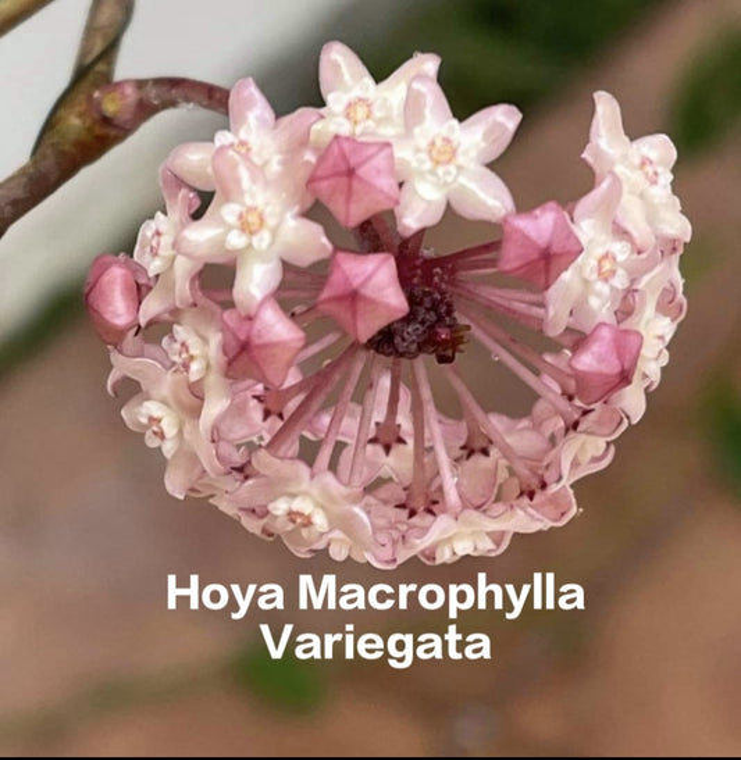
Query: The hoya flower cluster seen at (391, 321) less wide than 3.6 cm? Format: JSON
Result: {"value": false}
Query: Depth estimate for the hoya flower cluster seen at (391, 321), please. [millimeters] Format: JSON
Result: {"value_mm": 189}
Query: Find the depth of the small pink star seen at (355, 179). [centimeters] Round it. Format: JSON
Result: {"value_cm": 18}
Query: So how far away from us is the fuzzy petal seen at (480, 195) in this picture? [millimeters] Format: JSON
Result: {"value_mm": 187}
